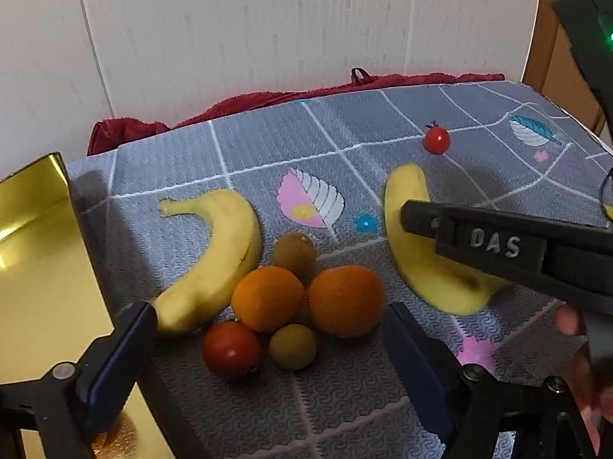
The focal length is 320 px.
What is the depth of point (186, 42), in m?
0.299
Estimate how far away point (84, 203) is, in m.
0.255
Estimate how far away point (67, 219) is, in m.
0.245
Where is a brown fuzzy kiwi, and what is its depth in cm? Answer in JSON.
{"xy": [294, 252], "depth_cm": 18.9}
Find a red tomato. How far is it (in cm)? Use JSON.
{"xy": [231, 348], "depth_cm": 14.5}
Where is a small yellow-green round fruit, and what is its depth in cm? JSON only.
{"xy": [293, 346], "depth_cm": 14.8}
